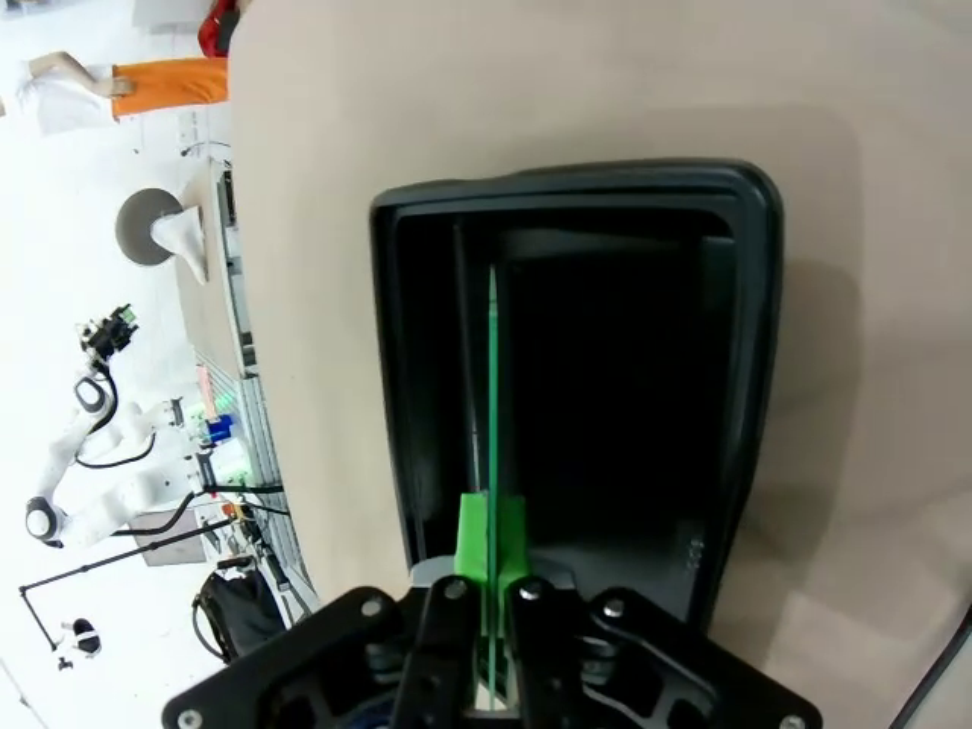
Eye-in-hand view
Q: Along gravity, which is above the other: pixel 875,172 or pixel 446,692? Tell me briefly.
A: Of pixel 875,172 and pixel 446,692, pixel 446,692 is higher.
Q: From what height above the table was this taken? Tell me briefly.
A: The camera is 11.8cm above the table.
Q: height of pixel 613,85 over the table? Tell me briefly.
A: Pixel 613,85 is 0.0cm above the table.
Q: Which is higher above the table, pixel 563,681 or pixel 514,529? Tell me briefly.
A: The one that's higher is pixel 563,681.
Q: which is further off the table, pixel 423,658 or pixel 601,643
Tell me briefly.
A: The one that's higher is pixel 423,658.
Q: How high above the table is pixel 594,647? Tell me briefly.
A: Pixel 594,647 is 5.8cm above the table.
